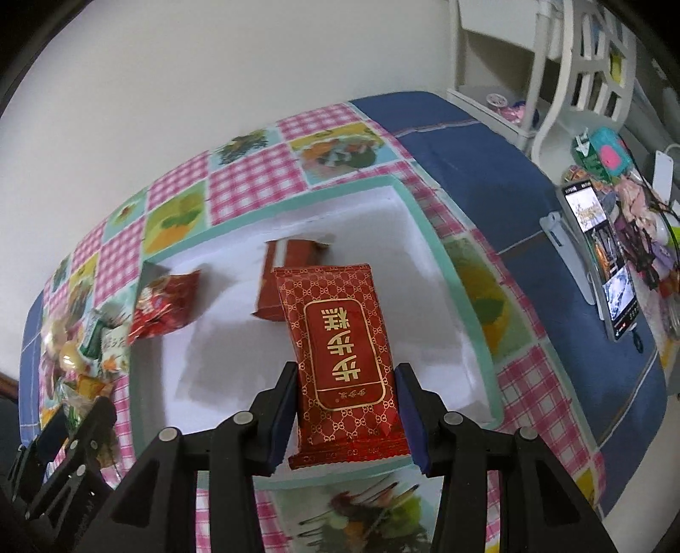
- what's the real distance the point at (211, 273) to the point at (438, 83)
- Around 558mm.
- please estimate depth for the point at (435, 420)
- It's about 76mm away.
- How far into the scene is the point at (282, 196), counting from the camera?
- The depth is 274mm.
